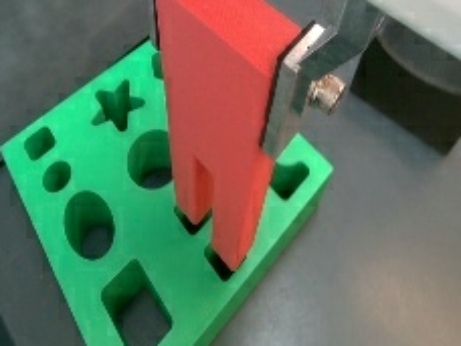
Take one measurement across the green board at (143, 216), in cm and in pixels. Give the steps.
Real size ≈ 24.4 cm
Edge pixels: (29, 125), (243, 296)
Size in pixels = √((243 − 29)² + (296 − 125)²) = 274 px
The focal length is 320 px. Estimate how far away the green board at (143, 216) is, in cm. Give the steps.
Depth = focal length × real size ÷ size in pixels = 320 × 24.4 ÷ 274 = 28.5 cm
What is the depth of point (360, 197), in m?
0.334
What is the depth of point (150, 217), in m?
0.275
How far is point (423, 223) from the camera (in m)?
0.318
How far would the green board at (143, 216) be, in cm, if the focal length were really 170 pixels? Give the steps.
Depth = focal length × real size ÷ size in pixels = 170 × 24.4 ÷ 274 = 15.1 cm
